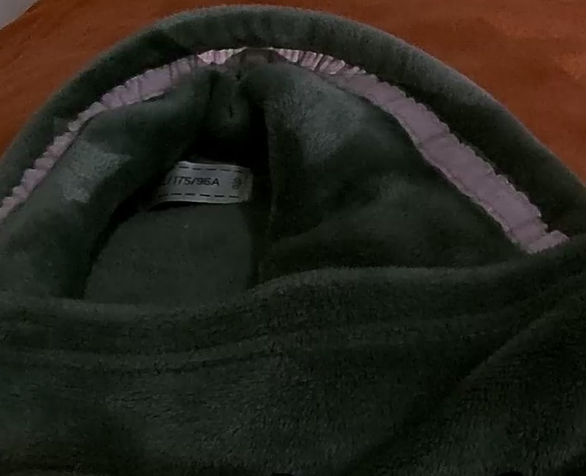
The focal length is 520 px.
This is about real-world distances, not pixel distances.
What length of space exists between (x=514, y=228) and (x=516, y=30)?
12.41 inches

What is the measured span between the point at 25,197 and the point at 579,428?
0.701ft

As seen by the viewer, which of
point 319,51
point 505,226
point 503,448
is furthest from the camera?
point 319,51

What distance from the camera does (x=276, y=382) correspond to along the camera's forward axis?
0.379ft

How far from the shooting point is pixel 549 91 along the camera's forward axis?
1.027 feet

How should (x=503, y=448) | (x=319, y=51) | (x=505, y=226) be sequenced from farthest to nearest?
(x=319, y=51) → (x=505, y=226) → (x=503, y=448)

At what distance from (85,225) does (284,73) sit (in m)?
0.104

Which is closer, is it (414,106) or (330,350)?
(330,350)

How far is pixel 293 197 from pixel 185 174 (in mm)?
67

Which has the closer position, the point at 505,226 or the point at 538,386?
the point at 538,386

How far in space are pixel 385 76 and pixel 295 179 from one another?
0.062m

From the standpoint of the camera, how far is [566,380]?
0.095 metres

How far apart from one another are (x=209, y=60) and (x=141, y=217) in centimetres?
8.0

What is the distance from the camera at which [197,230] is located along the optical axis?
0.217 metres

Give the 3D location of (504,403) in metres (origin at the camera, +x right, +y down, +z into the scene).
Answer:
(0.044, 0.034, 0.098)

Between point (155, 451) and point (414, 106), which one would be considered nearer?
point (155, 451)

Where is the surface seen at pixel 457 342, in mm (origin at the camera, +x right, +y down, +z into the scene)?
(38, 24, 113)

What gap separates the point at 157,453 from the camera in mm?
112

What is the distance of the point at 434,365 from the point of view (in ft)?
0.367

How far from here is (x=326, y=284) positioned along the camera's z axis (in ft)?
0.403

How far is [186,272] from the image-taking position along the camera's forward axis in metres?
0.199

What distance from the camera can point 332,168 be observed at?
19.5 centimetres

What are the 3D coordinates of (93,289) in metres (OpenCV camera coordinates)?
(-0.081, 0.017, 0.200)
